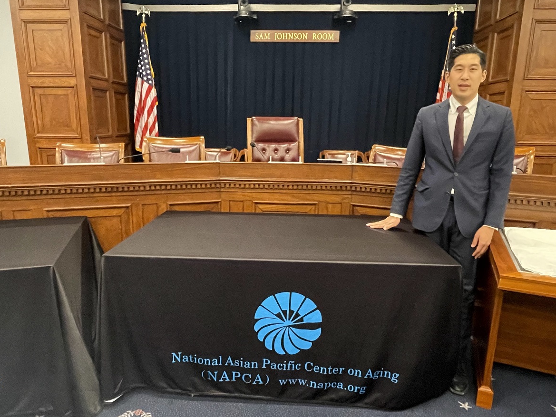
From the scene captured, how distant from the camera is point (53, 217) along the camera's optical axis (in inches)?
73.7

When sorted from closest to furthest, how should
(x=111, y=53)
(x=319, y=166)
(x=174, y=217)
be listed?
(x=174, y=217) < (x=319, y=166) < (x=111, y=53)

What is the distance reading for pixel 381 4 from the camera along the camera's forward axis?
4831 mm

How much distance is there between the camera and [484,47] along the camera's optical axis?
4.38m

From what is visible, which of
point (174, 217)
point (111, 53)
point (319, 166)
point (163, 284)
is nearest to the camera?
point (163, 284)

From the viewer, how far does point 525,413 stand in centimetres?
138

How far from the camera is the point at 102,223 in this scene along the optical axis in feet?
6.61

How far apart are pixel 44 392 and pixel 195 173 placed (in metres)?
1.29

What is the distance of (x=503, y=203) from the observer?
4.58ft

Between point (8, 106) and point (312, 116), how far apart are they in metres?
4.02

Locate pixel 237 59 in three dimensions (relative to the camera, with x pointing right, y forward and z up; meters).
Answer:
(-0.60, 5.19, 2.21)

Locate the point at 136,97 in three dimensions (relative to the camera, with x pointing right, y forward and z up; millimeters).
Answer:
(-2007, 4924, 1575)

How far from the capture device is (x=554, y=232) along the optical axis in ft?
4.95

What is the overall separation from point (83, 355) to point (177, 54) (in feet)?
16.1

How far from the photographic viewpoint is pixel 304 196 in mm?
2173

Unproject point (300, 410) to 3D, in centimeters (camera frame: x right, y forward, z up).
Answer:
(9, 135, -78)

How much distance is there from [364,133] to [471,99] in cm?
401

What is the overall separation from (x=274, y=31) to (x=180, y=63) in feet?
4.78

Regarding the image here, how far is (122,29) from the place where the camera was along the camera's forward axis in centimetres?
487

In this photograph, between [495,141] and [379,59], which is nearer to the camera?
[495,141]

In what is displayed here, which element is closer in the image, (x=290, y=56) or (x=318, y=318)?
(x=318, y=318)

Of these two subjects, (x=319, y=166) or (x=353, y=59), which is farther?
(x=353, y=59)

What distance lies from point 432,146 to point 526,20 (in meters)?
3.55
